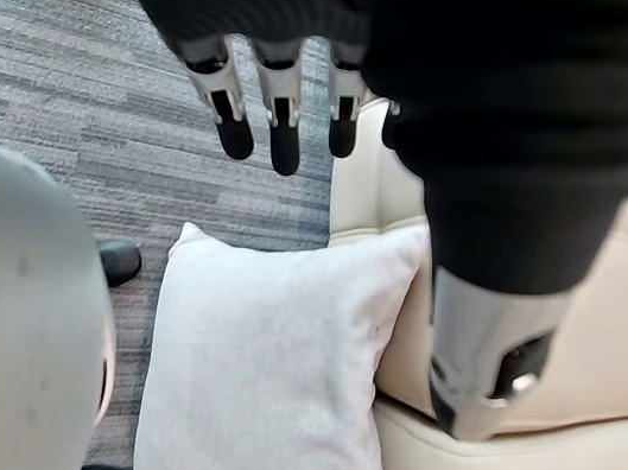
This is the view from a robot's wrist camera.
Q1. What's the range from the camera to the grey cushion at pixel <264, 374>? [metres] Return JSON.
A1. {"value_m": 0.338}

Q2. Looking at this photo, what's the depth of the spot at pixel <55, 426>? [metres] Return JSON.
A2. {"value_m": 0.150}

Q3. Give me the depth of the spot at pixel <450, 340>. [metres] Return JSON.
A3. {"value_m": 0.078}

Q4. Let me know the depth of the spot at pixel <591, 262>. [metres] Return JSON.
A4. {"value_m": 0.060}

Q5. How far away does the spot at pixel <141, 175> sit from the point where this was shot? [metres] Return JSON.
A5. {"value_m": 0.553}

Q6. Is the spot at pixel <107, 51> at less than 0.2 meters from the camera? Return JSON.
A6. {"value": false}

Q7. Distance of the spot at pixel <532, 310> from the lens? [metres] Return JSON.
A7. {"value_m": 0.064}

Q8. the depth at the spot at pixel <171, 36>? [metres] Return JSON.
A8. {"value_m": 0.085}

